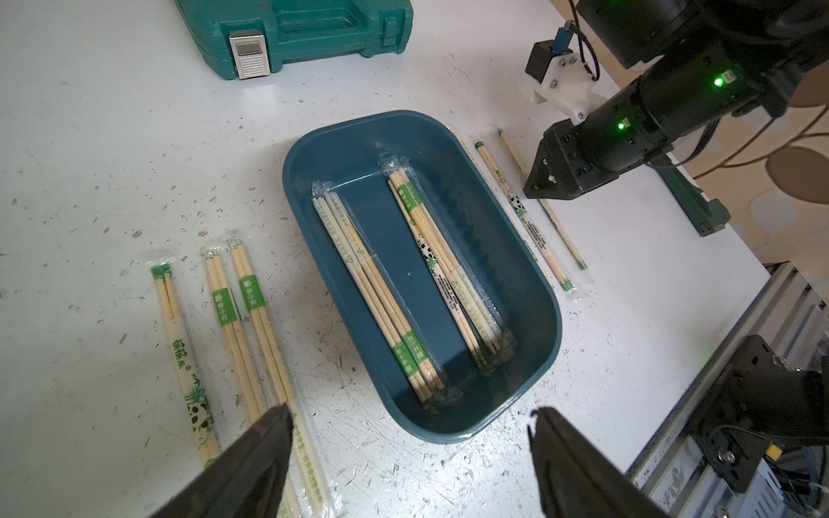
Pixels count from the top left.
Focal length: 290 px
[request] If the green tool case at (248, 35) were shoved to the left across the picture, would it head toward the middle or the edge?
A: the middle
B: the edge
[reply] B
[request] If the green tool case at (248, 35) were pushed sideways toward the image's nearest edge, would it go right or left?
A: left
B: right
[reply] A
